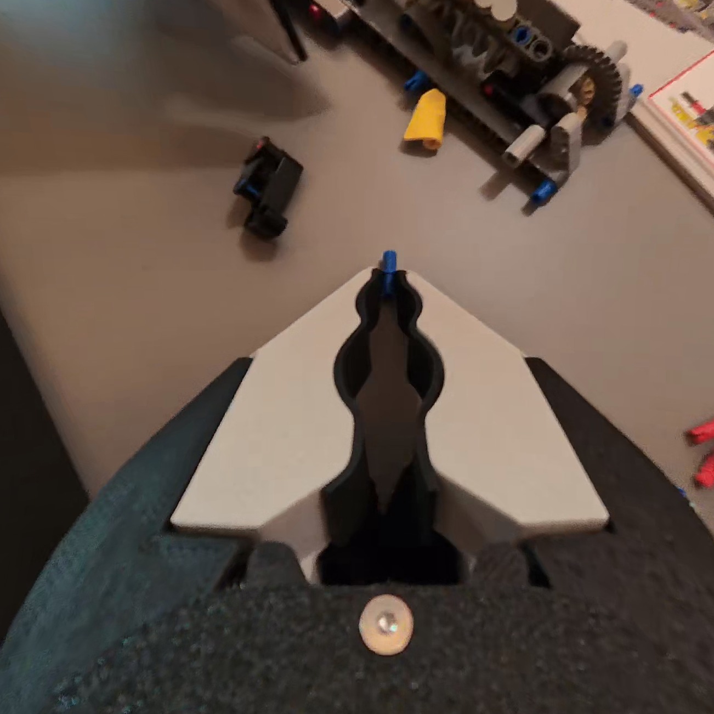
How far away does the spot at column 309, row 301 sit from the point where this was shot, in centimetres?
15.1 centimetres.
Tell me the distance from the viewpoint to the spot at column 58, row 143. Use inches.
6.2 inches.
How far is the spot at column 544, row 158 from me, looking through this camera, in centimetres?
15.3 centimetres.
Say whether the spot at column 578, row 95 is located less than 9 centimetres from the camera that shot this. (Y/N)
N.
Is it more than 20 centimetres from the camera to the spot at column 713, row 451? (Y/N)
N.
